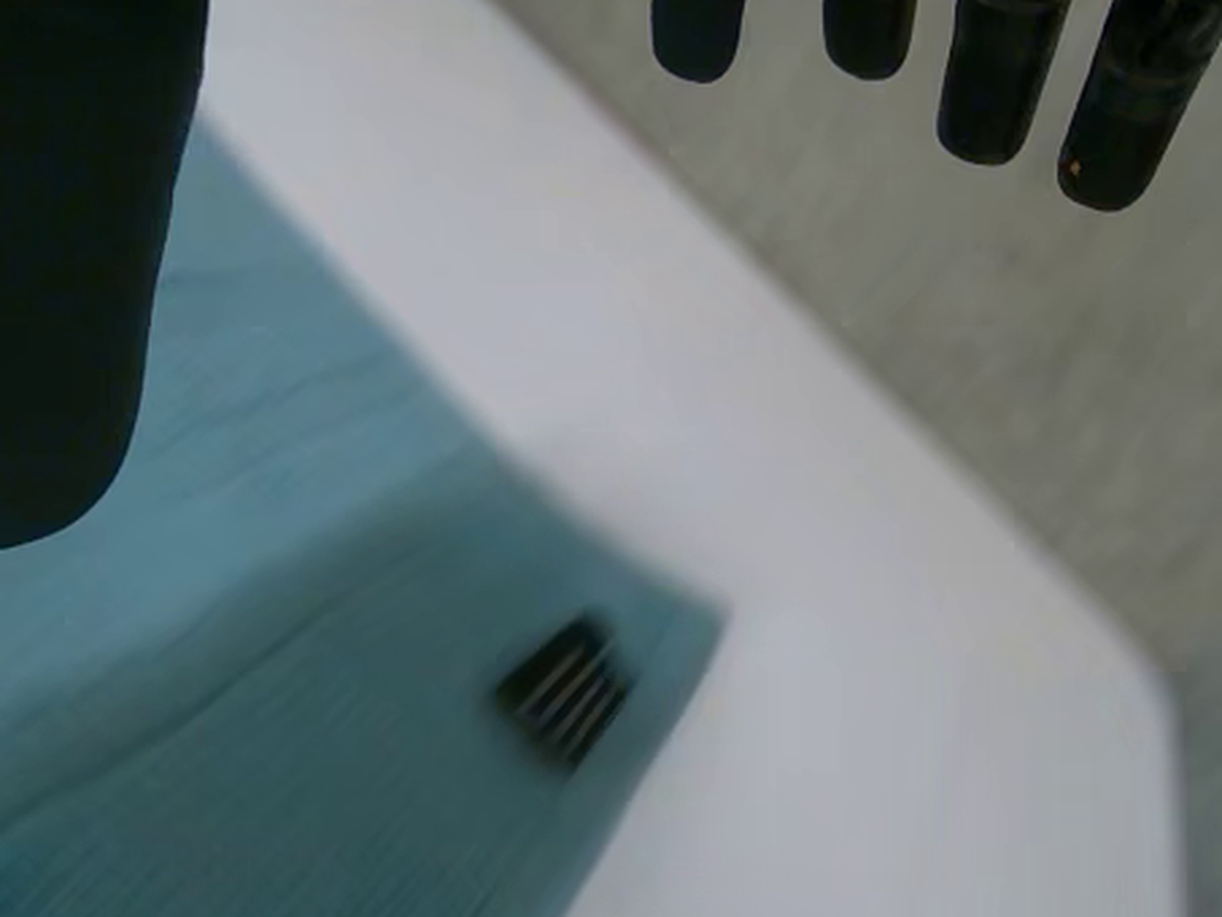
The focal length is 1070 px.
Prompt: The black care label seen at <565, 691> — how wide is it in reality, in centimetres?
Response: Around 2.8 cm across.

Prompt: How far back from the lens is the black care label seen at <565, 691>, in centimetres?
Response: About 29.6 cm from the camera.

